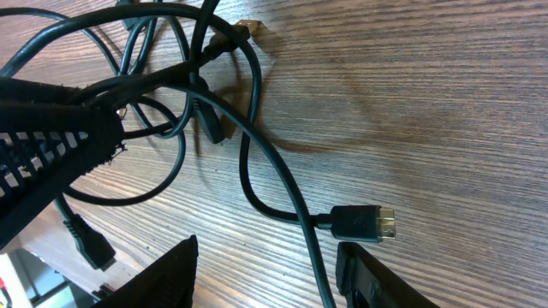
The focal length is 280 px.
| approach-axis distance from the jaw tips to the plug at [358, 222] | 2.4 cm |
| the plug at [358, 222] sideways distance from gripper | 3.7 cm to the right |
